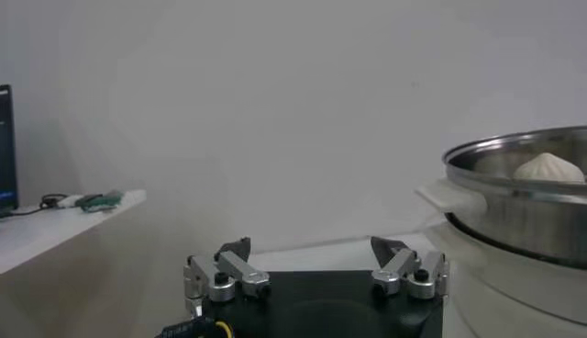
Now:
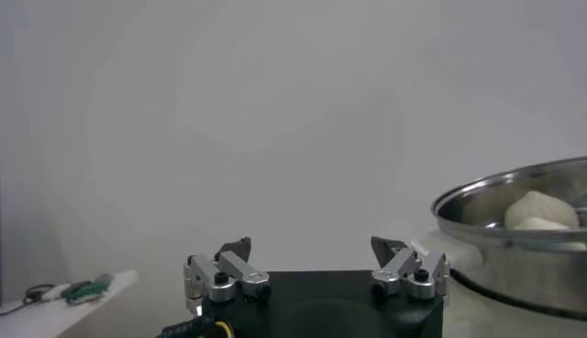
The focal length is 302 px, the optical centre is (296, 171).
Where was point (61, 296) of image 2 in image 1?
[76, 204]
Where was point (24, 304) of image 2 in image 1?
[41, 208]
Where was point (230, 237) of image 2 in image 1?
[237, 169]
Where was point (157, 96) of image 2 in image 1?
[171, 15]
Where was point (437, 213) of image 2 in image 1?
[448, 162]
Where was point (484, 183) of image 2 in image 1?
[500, 141]
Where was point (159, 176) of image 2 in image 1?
[170, 101]
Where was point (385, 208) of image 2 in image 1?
[393, 157]
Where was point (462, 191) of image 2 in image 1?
[476, 146]
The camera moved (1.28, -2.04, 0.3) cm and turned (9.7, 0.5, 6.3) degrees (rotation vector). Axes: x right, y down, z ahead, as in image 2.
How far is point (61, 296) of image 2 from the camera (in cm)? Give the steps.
In image 1: (76, 204)
Lens distortion: small
Corrected for the turn = (76, 204) rotated by (-9.7, -0.5, -6.3) degrees = (71, 283)
Parallax in y = 283 - 296 = -13 px
Pixels from centre = 283 - 171 = 112 px
Depth = (focal length · move down - pixels from centre · move ahead) / parallax = (302 · (-2.04) - 112 · 0.3) / (-13) = (-616.08 - 33.6) / (-13) = -649.68 / (-13) = 50.0 cm
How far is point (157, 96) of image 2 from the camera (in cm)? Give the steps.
In image 1: (171, 15)
Lens distortion: small
Corrected for the turn = (171, 15) rotated by (-9.7, -0.5, -6.3) degrees = (163, 88)
Parallax in y = 88 - 96 = -8 px, too small to triangulate
Depth ≈ 64.7 cm
